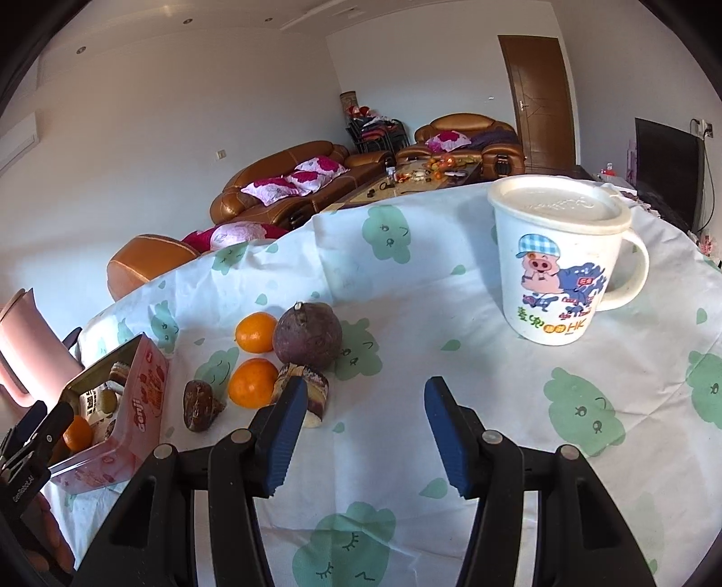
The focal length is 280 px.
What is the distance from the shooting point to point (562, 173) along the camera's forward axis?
2.725 meters

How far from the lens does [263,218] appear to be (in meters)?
1.908

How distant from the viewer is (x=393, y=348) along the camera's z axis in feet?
0.656

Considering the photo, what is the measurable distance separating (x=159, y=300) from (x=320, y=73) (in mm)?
4499

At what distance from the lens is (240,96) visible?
2.183 m

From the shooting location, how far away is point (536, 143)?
282.3cm

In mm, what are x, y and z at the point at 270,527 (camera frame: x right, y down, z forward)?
(-52, 120, 112)

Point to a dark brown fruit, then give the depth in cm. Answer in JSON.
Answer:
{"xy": [199, 404], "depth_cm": 16.6}

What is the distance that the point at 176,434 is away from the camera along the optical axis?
17.2 centimetres

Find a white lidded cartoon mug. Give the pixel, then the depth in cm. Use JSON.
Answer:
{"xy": [557, 262], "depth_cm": 12.0}

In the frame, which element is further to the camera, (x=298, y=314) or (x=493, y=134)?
(x=493, y=134)

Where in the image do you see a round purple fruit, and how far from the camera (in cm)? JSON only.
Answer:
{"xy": [308, 333], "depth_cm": 17.8}

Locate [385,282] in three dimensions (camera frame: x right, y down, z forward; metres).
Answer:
(0.019, -0.026, 0.250)

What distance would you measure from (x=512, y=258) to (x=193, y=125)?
3.044 metres

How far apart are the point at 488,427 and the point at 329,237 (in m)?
0.212

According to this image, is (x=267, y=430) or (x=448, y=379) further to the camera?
(x=448, y=379)

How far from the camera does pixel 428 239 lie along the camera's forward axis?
0.245 metres

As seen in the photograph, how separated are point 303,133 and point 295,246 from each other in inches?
143.93

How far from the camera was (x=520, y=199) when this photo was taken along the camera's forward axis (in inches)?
5.66

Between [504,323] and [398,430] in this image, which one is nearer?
[398,430]
